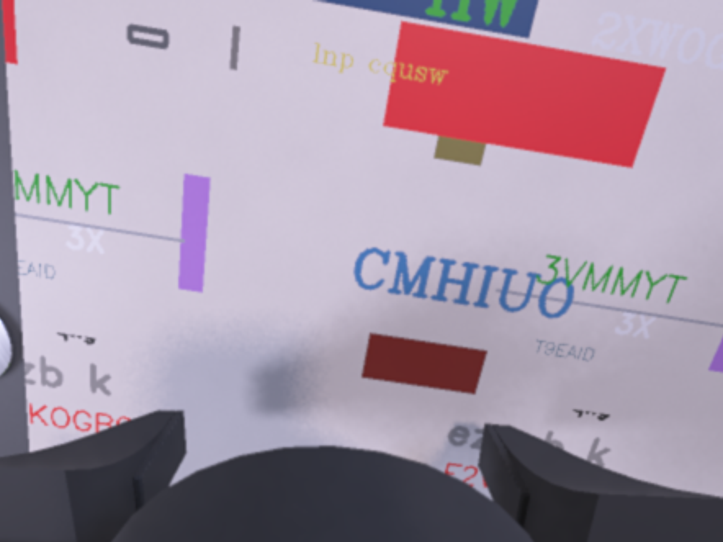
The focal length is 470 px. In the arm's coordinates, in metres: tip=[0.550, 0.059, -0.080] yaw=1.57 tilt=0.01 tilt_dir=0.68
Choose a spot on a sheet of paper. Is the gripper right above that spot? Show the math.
Sheet of paper: pixel (391, 226)
Spot straight below the gripper: (334, 408)
Offset right in the image ~ 0.013 m
Offset up in the image ~ 0.050 m
Image right, in the arm's axes = (cos(yaw), sin(yaw)) = (cos(1.57), sin(1.57)) = (0.001, 1.000)
Image up, in the arm's axes = (-sin(yaw), cos(yaw)) = (-1.000, 0.001)
Move = offset right * image right + offset up * image up = 0.013 * (0.001, 1.000) + 0.050 * (-1.000, 0.001) = (-0.050, 0.013) m
Target = tip + move = (0.550, 0.059) + (-0.050, 0.013) = (0.500, 0.072) m
Distance to move = sqrt((-0.050)**2 + 0.013**2) = 0.052 m
Lined up (within 0.02 m)? 0.052 >= 0.02, so no
